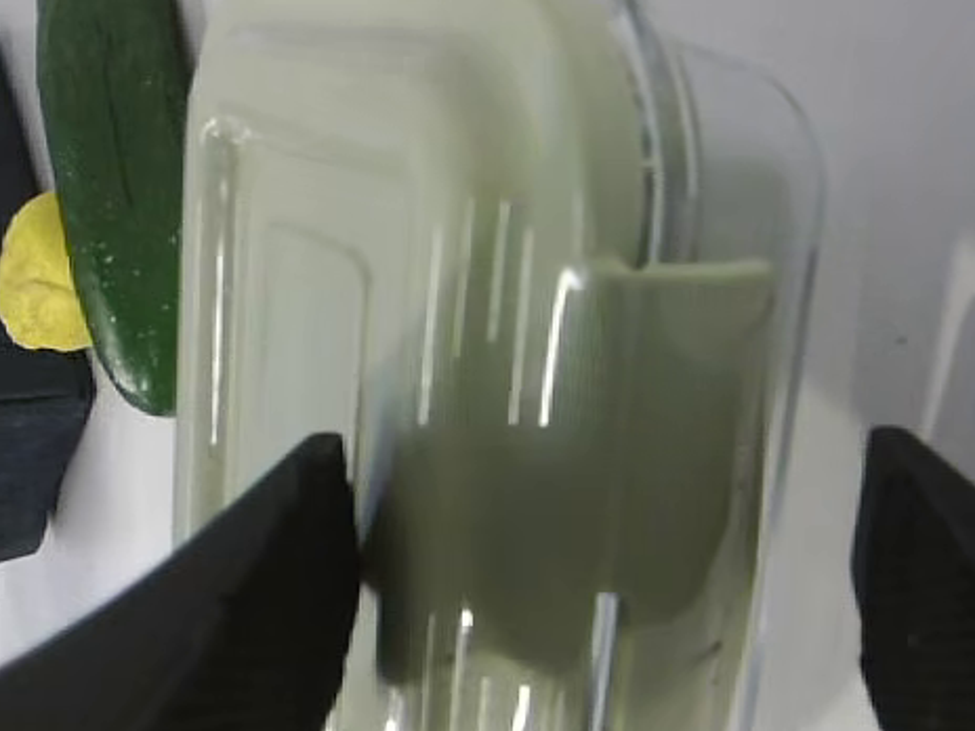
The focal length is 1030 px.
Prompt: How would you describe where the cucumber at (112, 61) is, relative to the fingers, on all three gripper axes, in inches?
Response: 5.4 in left; 0.3 in up; 8.0 in forward

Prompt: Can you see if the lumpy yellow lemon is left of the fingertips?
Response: yep

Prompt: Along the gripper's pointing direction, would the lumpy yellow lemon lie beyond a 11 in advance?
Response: nope

